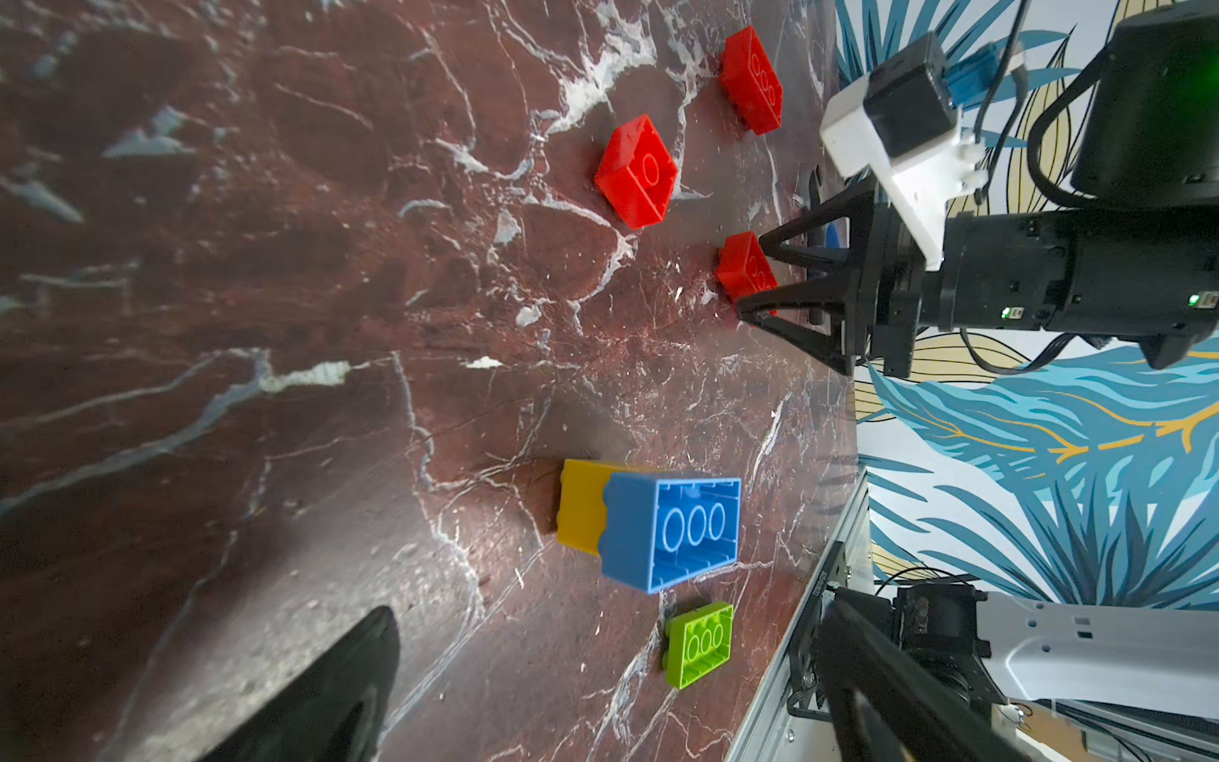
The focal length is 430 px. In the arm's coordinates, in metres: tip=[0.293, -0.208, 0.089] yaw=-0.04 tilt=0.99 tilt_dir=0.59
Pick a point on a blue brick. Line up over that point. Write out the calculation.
Blue brick: pixel (670, 519)
Where the gripper would land: (435, 549)
Error right in the image ≈ 0.053 m
Error up in the image ≈ 0.008 m
Image right, in the arm's axes = (cos(yaw), sin(yaw)) = (cos(-0.04), sin(-0.04)) = (0.999, -0.040)
Image up, in the arm's axes = (-sin(yaw), cos(yaw)) = (0.040, 0.999)
Move = error right × image right + error up × image up = 0.053 × (0.999, -0.040) + 0.008 × (0.040, 0.999) = (0.053, 0.006) m
Goal = tip + move = (0.293, -0.208) + (0.053, 0.006) = (0.346, -0.202) m
Length of the move = √(0.053² + 0.006²) = 0.053 m
Lined up to begin with (within 0.02 m)? 0.053 ≥ 0.02, so no
